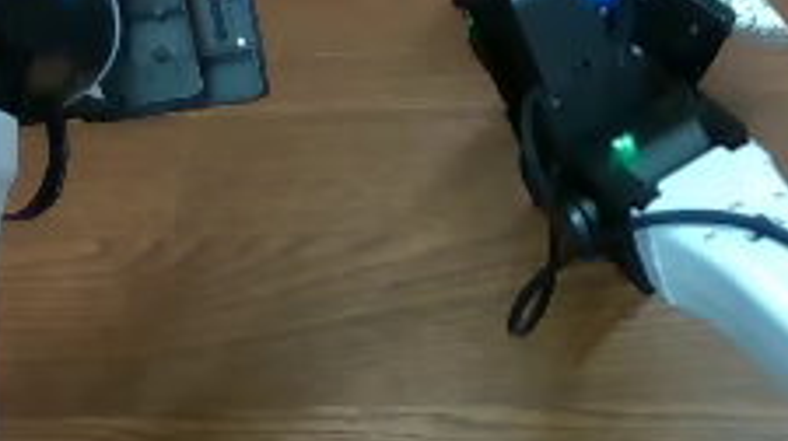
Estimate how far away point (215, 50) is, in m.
0.61
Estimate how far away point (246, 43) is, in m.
0.61
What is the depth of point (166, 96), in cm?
58.9
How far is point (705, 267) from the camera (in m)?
0.66
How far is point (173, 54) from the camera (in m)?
0.59
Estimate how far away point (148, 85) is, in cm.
58.9
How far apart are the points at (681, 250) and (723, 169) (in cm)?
3.9
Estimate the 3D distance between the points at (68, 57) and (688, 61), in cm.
39.7
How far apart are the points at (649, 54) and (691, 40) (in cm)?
3.1
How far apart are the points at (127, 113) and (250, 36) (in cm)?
5.5
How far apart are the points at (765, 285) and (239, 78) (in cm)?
21.7
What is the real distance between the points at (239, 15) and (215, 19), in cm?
0.9
